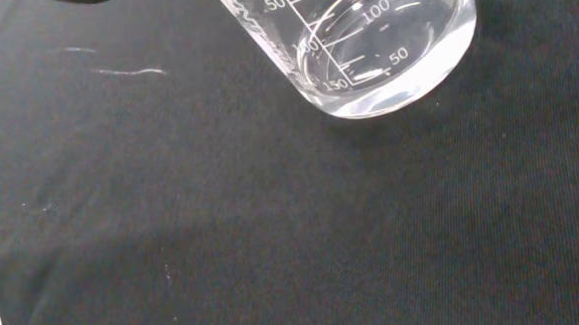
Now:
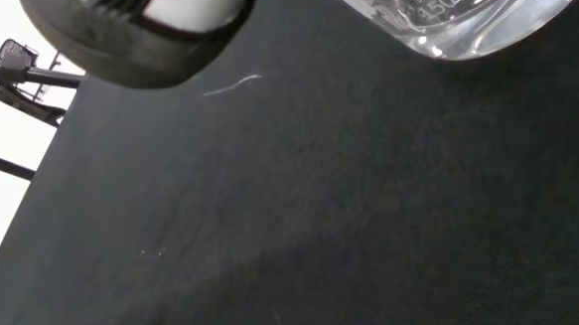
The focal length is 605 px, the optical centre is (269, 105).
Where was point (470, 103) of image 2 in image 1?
[339, 150]
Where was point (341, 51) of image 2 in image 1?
[243, 75]
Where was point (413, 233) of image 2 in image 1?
[287, 232]
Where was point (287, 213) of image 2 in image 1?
[184, 198]
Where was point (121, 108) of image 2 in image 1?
out of view
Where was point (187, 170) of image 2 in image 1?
[78, 138]
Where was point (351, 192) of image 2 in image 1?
[241, 193]
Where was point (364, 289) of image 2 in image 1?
[246, 266]
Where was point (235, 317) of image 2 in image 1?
[129, 273]
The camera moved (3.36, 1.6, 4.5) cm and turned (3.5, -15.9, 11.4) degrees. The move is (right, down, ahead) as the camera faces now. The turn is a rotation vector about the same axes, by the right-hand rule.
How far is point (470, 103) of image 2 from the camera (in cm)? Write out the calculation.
In image 1: (339, 150)
Lens distortion: small
Without the rotation = (339, 150) rotated by (-3.5, 15.9, -11.4) degrees = (532, 159)
Disparity in x = 532 − 470 = 62 px
Pixels from centre = 532 − 269 = 263 px
Depth = (focal length × move right − pixels from centre × move ahead) / disparity = (605 × 3.36 − 263 × 4.5) / 62 = (2032.8 − 1183.5) / 62 = 849.3 / 62 = 13.7 cm
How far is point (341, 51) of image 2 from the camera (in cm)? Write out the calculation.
In image 1: (243, 75)
Lens distortion: small
Without the rotation = (243, 75) rotated by (-3.5, 15.9, -11.4) degrees = (411, 101)
Disparity in x = 411 − 341 = 70 px
Pixels from centre = 411 − 269 = 142 px
Depth = (focal length × move right − pixels from centre × move ahead) / disparity = (605 × 3.36 − 142 × 4.5) / 70 = (2032.8 − 639) / 70 = 1393.8 / 70 = 19.9 cm
